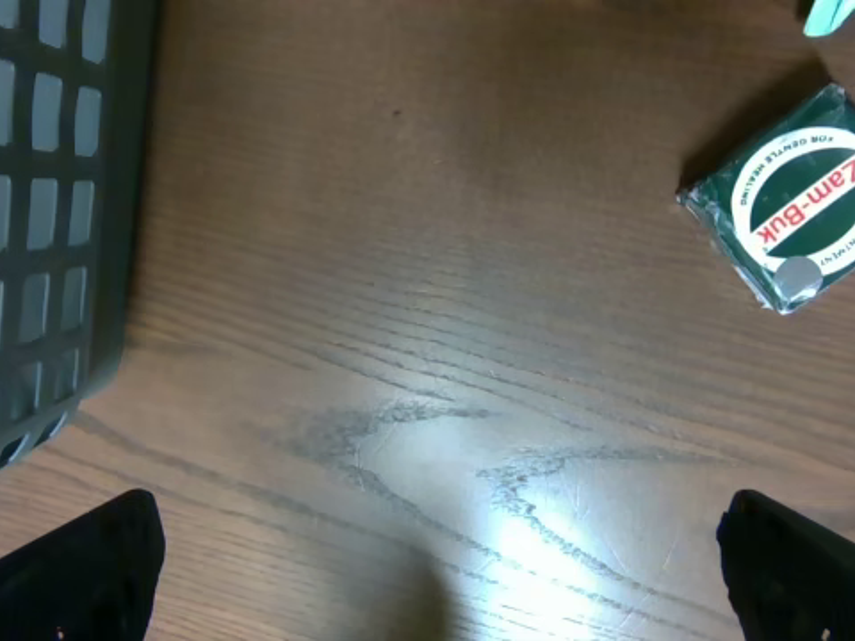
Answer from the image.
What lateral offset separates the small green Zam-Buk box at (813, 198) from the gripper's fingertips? right by 14.2cm
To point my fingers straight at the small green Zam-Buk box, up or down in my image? up
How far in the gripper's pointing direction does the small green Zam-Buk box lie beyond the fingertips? 14.3cm
